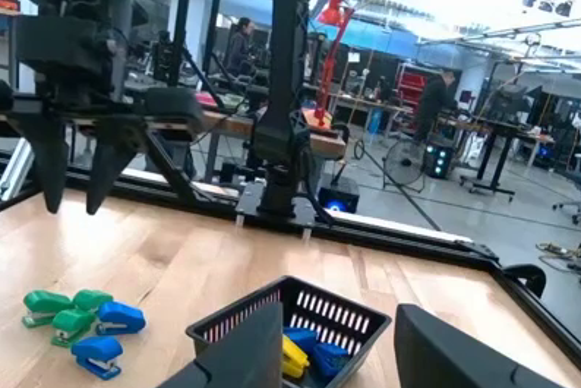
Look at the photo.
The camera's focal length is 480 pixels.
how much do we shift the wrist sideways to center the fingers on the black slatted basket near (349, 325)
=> 0.035 m to the right to line up with the black slatted basket near (349, 325).
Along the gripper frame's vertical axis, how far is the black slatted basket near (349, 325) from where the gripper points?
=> The up/down move of the end effector in its own frame that lines it up with the black slatted basket near (349, 325) is 0.168 m down.
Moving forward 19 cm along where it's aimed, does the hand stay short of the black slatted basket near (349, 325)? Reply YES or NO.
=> YES
